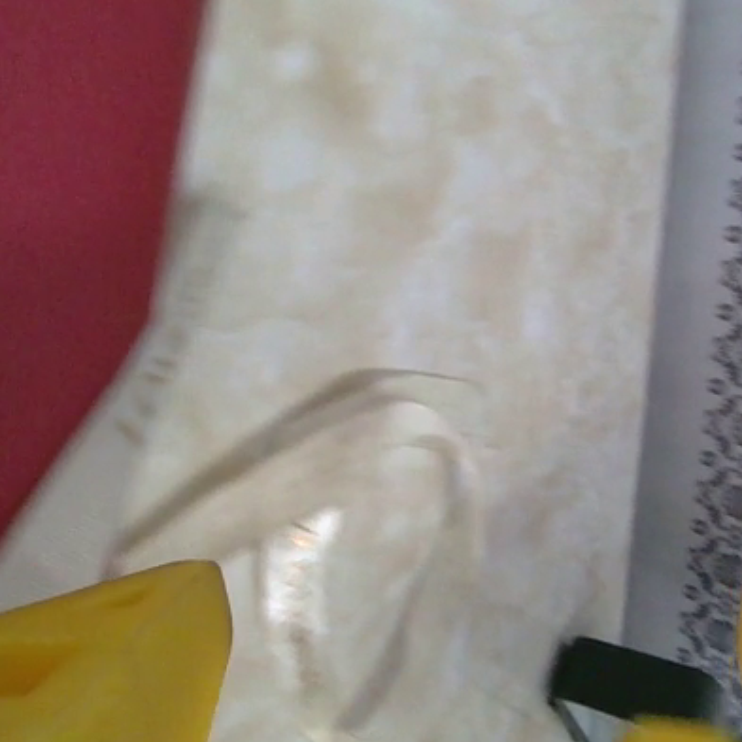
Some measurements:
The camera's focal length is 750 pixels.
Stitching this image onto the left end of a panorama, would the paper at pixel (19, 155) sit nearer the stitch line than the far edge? no
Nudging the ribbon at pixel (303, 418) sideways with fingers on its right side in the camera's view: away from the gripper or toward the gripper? away from the gripper
